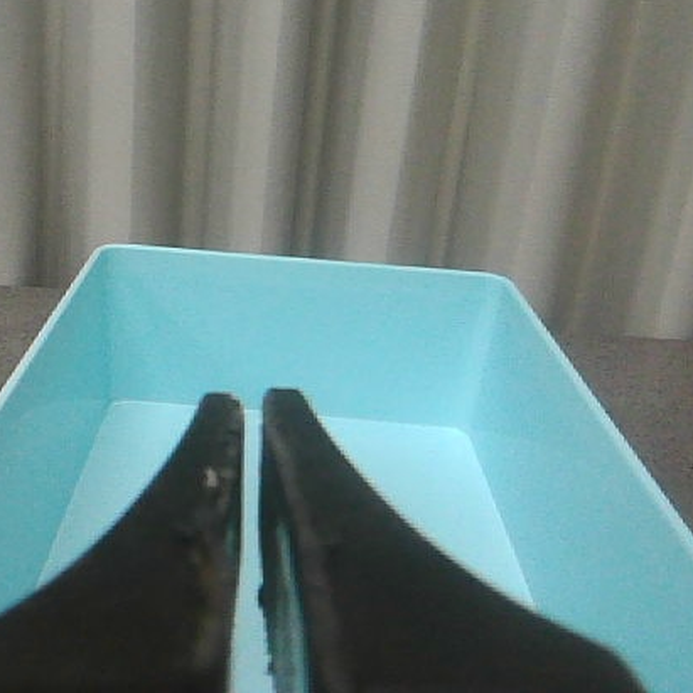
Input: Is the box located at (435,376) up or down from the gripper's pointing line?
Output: Down.
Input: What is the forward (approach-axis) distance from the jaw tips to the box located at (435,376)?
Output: 343 mm.
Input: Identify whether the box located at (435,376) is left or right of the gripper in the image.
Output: Right.
